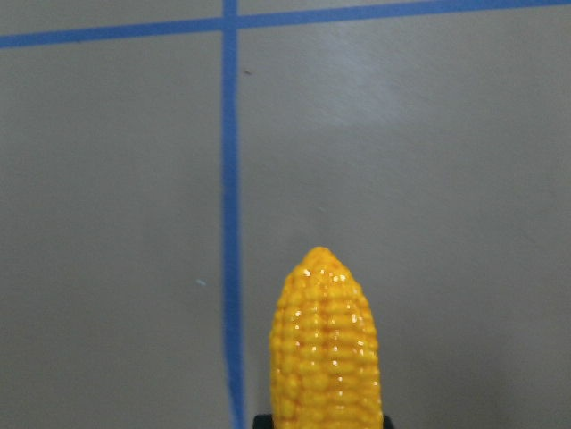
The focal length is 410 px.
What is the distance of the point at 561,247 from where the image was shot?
224 millimetres

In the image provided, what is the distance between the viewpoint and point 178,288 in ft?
0.785

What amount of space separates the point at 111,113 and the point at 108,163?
3.6 cm

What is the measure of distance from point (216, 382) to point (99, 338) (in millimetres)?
73

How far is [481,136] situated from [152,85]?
21.5 cm

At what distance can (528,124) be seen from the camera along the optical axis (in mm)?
247

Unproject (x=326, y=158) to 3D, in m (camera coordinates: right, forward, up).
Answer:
(0.025, 0.253, 0.033)

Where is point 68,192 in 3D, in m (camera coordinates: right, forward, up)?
(-0.140, 0.264, 0.013)

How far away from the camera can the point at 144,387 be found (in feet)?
0.741

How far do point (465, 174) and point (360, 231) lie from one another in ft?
0.231

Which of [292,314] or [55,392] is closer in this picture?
[292,314]

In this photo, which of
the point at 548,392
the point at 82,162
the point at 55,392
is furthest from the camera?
the point at 82,162

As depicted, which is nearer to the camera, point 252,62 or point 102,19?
point 252,62

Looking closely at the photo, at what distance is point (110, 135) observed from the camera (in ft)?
0.898

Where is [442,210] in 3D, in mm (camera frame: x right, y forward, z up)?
(91, 237, 1)

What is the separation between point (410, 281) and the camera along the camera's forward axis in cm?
22.8

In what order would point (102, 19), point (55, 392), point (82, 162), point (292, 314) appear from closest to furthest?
point (292, 314) < point (55, 392) < point (82, 162) < point (102, 19)

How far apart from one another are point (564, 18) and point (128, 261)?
317 mm

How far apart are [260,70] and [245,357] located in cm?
18.0

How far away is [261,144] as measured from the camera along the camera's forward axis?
260 millimetres

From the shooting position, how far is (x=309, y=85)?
0.268 metres

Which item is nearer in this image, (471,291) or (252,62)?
(471,291)

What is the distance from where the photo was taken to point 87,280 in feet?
0.807
